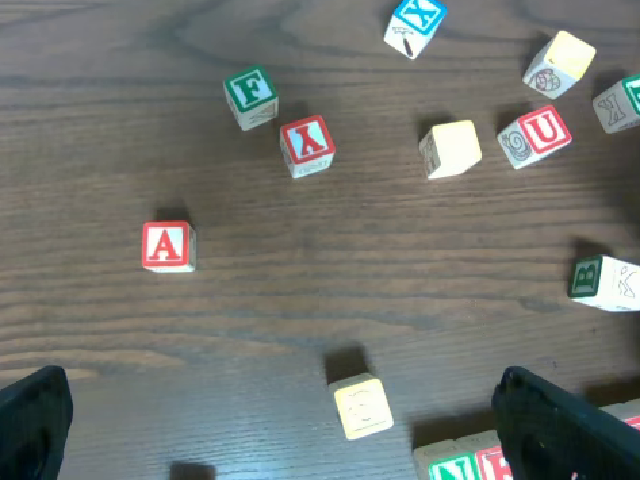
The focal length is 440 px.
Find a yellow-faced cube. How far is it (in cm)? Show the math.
Location: (359, 391)
Endpoints: (353, 378), (371, 433)
Size in pixels = sqrt((371 - 353)**2 + (433 - 378)**2) = 58 px
True size ~ 3.4 cm
Distance = focal length * true size / size in pixels = 440 * 3.4 / 58 = 25.8 cm
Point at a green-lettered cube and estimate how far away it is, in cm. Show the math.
Location: (250, 89)
Endpoints: (240, 73), (264, 122)
Size in pixels = sqrt((264 - 240)**2 + (122 - 73)**2) = 55 px
True size ~ 3.9 cm
Distance = focal length * true size / size in pixels = 440 * 3.9 / 55 = 31.2 cm
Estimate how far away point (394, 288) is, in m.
0.316
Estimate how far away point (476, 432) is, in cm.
29.8
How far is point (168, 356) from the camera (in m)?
0.305
